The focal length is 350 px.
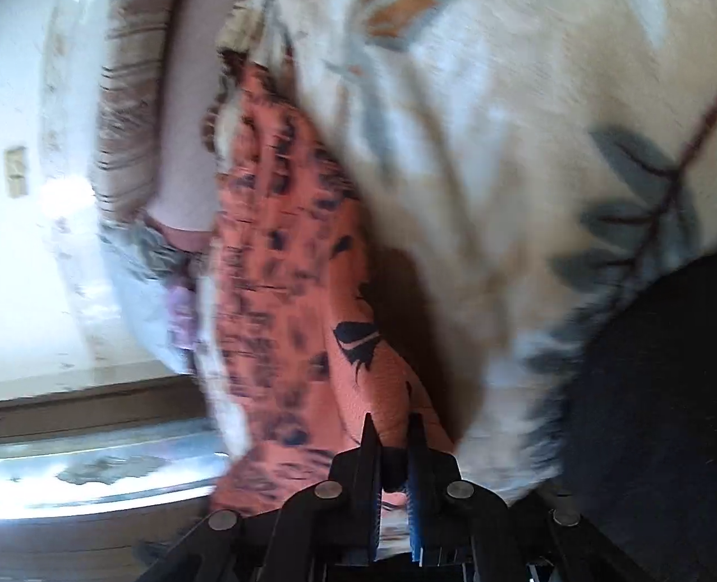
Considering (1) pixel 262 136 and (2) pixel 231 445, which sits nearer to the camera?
(1) pixel 262 136

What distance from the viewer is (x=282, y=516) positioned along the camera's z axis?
0.205 feet

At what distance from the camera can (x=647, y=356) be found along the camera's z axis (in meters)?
0.07

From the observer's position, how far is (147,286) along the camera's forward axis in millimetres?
866

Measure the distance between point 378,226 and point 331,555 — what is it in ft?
0.43

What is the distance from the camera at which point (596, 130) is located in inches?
2.73

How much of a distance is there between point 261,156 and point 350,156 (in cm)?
17.7

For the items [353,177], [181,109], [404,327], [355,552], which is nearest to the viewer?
[355,552]

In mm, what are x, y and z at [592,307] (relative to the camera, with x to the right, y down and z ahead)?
(72, 3, 89)

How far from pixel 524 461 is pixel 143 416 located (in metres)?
1.59

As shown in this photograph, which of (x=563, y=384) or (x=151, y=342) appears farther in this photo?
(x=151, y=342)

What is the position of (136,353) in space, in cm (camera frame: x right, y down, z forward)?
(-103.3, 25.3, 133.7)

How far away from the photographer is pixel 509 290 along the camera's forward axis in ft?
0.34

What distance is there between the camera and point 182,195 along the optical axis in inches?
27.84

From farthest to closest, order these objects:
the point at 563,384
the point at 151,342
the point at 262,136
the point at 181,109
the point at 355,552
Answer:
the point at 151,342
the point at 181,109
the point at 262,136
the point at 563,384
the point at 355,552

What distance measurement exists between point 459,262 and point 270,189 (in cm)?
21.5

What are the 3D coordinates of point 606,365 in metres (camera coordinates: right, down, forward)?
(0.079, 0.022, 0.088)

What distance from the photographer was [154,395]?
4.355ft

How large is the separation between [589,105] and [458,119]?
4.7 cm

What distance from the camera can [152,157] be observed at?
62.0 centimetres

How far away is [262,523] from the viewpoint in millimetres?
65

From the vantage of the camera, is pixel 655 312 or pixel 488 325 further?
pixel 488 325

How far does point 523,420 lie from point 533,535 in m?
0.07
